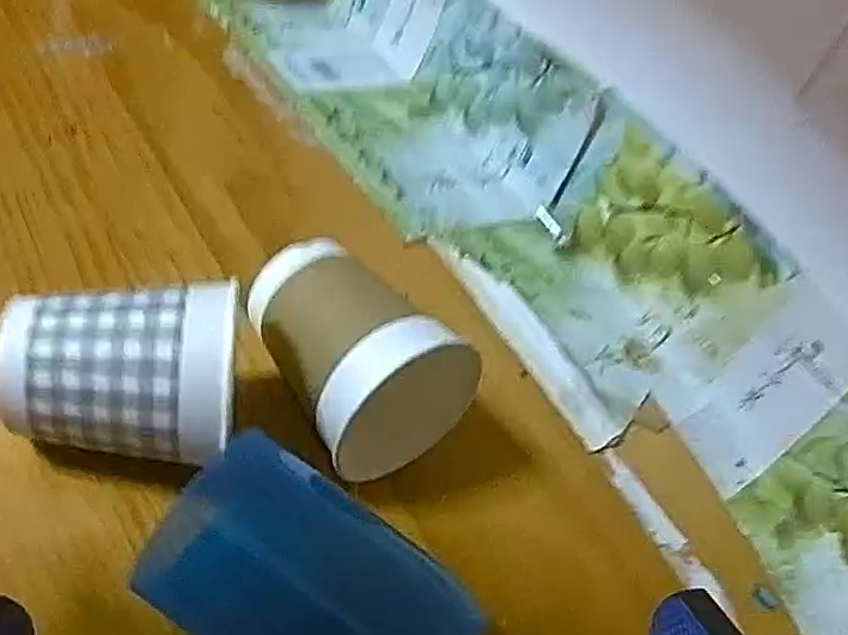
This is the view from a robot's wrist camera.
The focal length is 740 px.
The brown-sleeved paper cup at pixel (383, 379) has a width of 2.1 inches.
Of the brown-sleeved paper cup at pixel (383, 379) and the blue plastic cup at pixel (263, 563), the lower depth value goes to the blue plastic cup.
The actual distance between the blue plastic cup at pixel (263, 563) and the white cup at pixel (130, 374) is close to 3.2 inches.
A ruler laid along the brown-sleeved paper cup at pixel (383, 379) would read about 3.8 inches.
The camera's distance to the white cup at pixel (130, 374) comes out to 9.6 inches.
